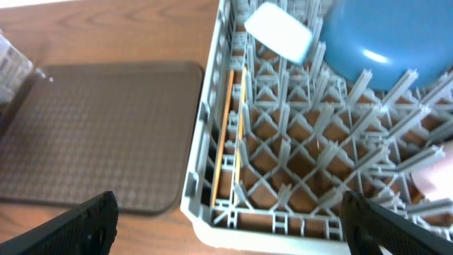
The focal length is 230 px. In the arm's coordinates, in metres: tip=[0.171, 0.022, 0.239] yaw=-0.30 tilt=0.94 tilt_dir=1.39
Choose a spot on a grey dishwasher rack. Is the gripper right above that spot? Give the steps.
Grey dishwasher rack: pixel (206, 127)
Where the gripper would land: (252, 238)
Offset right in the picture ≈ -0.053 m
Offset up in the picture ≈ 0.131 m
Picture right, in the arm's axes = (cos(yaw), sin(yaw)) = (cos(-0.30), sin(-0.30)) = (0.955, -0.296)
Picture up, in the arm's axes = (-sin(yaw), cos(yaw)) = (0.296, 0.955)
Move = offset right × picture right + offset up × picture up = -0.053 × (0.955, -0.296) + 0.131 × (0.296, 0.955) = (-0.012, 0.141) m
Goal = tip + move = (0.171, 0.022) + (-0.012, 0.141) = (0.159, 0.163) m
Length of the move = √((-0.012)² + 0.141²) = 0.142 m
Lined up (within 0.02 m)? 0.142 ≥ 0.02, so no
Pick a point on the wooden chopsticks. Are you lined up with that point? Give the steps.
Wooden chopsticks: pixel (223, 134)
Where the gripper would land: (252, 238)
Offset right in the picture ≈ -0.040 m
Offset up in the picture ≈ 0.150 m
Picture right, in the arm's axes = (cos(yaw), sin(yaw)) = (cos(-0.30), sin(-0.30)) = (0.955, -0.296)
Picture up, in the arm's axes = (-sin(yaw), cos(yaw)) = (0.296, 0.955)
Move = offset right × picture right + offset up × picture up = -0.040 × (0.955, -0.296) + 0.150 × (0.296, 0.955) = (0.006, 0.155) m
Goal = tip + move = (0.171, 0.022) + (0.006, 0.155) = (0.177, 0.177) m
Length of the move = √(0.006² + 0.155²) = 0.155 m
Lined up (within 0.02 m)? 0.155 ≥ 0.02, so no
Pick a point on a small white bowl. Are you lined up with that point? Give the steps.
Small white bowl: pixel (278, 30)
Where the gripper would land: (252, 238)
Offset right in the picture ≈ 0.054 m
Offset up in the picture ≈ 0.269 m
Picture right, in the arm's axes = (cos(yaw), sin(yaw)) = (cos(-0.30), sin(-0.30)) = (0.955, -0.296)
Picture up, in the arm's axes = (-sin(yaw), cos(yaw)) = (0.296, 0.955)
Move = offset right × picture right + offset up × picture up = 0.054 × (0.955, -0.296) + 0.269 × (0.296, 0.955) = (0.131, 0.241) m
Goal = tip + move = (0.171, 0.022) + (0.131, 0.241) = (0.302, 0.263) m
Length of the move = √(0.131² + 0.241²) = 0.274 m
Lined up (within 0.02 m)? 0.274 ≥ 0.02, so no
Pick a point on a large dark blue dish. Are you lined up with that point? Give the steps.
Large dark blue dish: pixel (383, 42)
Where the gripper would land: (252, 238)
Offset right in the picture ≈ 0.195 m
Offset up in the picture ≈ 0.242 m
Picture right, in the arm's axes = (cos(yaw), sin(yaw)) = (cos(-0.30), sin(-0.30)) = (0.955, -0.296)
Picture up, in the arm's axes = (-sin(yaw), cos(yaw)) = (0.296, 0.955)
Move = offset right × picture right + offset up × picture up = 0.195 × (0.955, -0.296) + 0.242 × (0.296, 0.955) = (0.258, 0.173) m
Goal = tip + move = (0.171, 0.022) + (0.258, 0.173) = (0.429, 0.195) m
Length of the move = √(0.258² + 0.173²) = 0.311 m
Lined up (within 0.02 m)? 0.311 ≥ 0.02, so no
